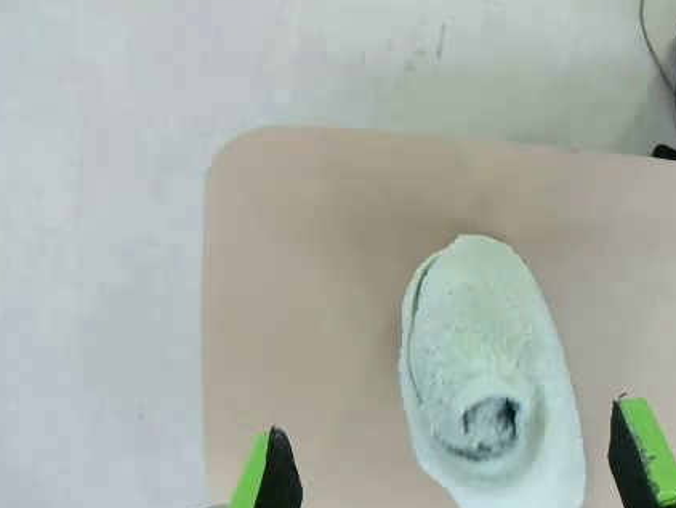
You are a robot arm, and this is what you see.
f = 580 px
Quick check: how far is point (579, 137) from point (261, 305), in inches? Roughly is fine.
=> about 36 in
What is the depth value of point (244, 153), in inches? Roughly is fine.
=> about 14 in
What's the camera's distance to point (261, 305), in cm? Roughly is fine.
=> about 36 cm
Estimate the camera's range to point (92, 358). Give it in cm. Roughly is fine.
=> about 148 cm
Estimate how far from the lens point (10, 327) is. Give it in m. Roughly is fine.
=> about 1.56 m
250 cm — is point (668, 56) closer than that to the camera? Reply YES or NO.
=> YES
